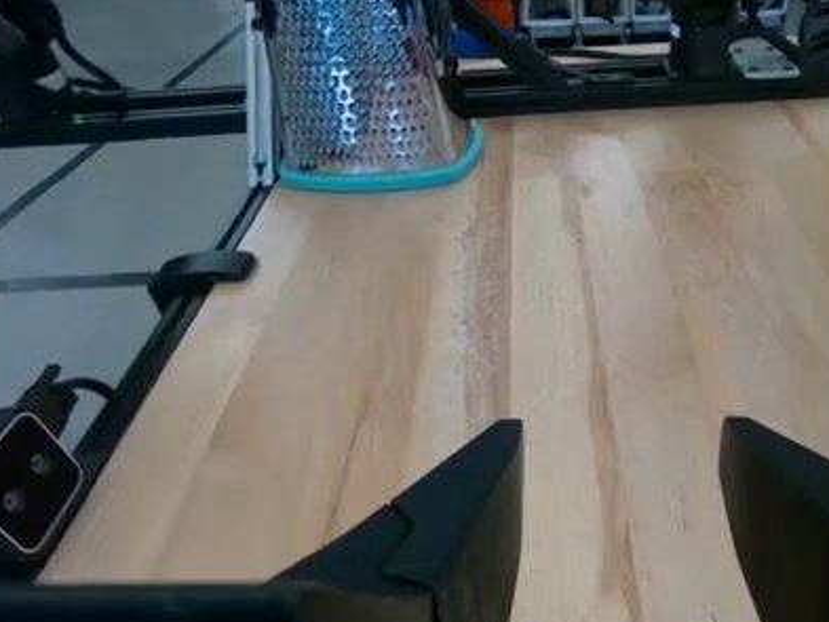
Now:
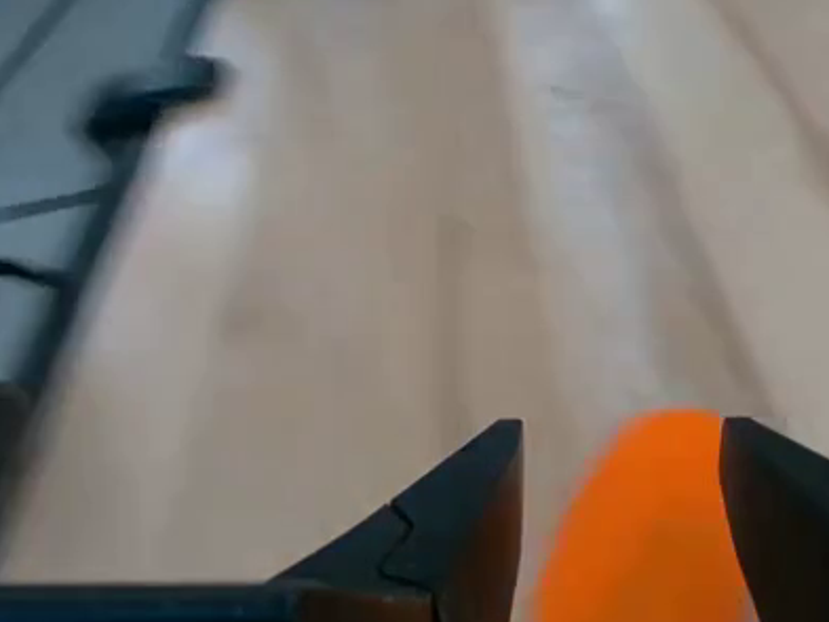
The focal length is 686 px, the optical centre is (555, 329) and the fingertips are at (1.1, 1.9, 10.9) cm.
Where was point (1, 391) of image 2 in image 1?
[79, 464]
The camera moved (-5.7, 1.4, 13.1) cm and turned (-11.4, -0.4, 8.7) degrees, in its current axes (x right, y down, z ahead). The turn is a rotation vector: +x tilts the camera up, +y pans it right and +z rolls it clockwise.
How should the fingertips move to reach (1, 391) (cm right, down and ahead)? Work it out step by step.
Match in image 1: (79, 464)
Lens distortion: small
Corrected for the turn = (79, 464) rotated by (11.4, 0.4, -8.7) degrees = (114, 393)
Shift in x = 114 − 1 = 113 px
Pixels from centre = 114 − 555 = -441 px
Depth = (focal length × move right − pixels from centre × move ahead) / shift = (686 × (-5.7) − (-441) × 13.1) / 113 = (-3910.2 − (-5777.1)) / 113 = 1866.9 / 113 = 16.5 cm
Right of the camera ≈ -13.5 cm
Down from the camera ≈ 1.5 cm
From the fingertips = (right, down, depth) − fingertips = (-13.5, 1.5, 16.5) − (1.1, 1.9, 10.9) = (-14.6, -0.4, 5.6) cm
Between the fingers? no
